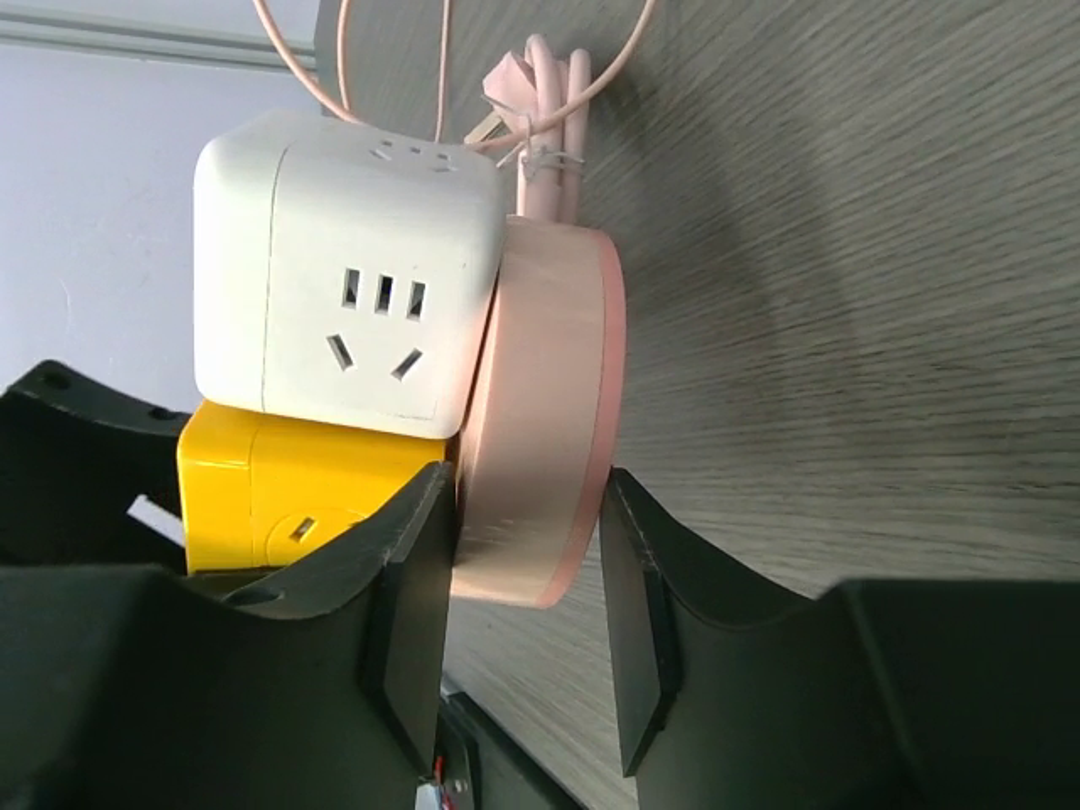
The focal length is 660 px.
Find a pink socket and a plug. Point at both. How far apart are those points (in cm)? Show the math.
Pink socket: at (542, 422), depth ≈ 12.7 cm
Plug: at (350, 237), depth ≈ 11.8 cm
Gap in the image plane ≈ 4.8 cm
Depth gap = 12.7 - 11.8 = 0.9 cm
Total distance = √(gap in the image plane² + depth gap²) = √(4.8² + 0.9²) = 4.9 cm
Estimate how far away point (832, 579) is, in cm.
16.6
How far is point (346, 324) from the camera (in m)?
0.124
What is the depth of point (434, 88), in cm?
39.9
